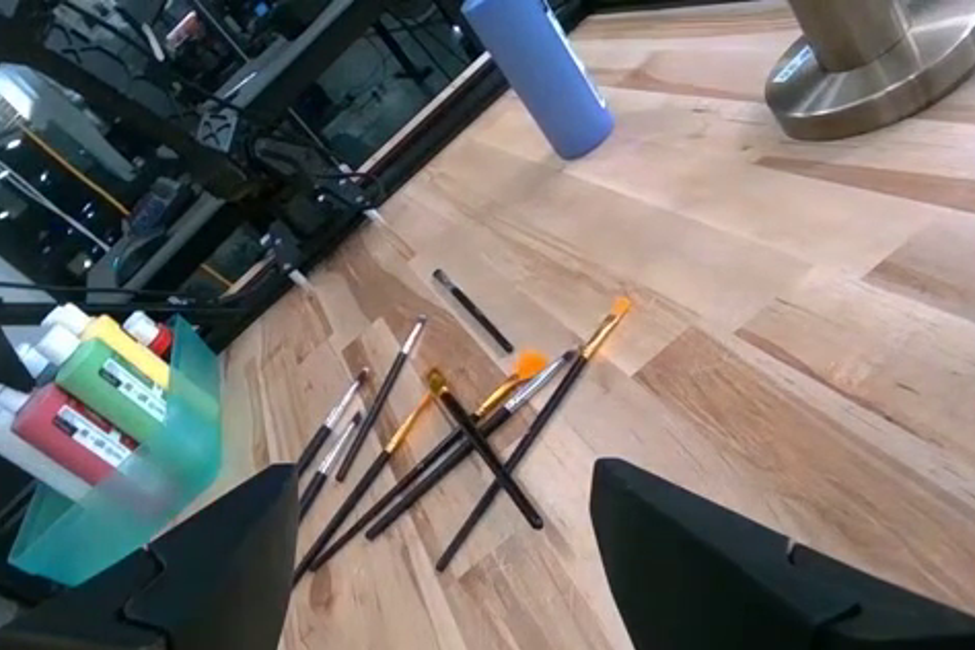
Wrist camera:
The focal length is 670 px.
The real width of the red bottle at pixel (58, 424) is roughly 4.6 centimetres.
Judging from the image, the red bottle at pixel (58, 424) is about 8.0 centimetres long.
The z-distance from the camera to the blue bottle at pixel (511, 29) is 44.7 centimetres.
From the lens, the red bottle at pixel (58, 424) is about 50.4 centimetres away.
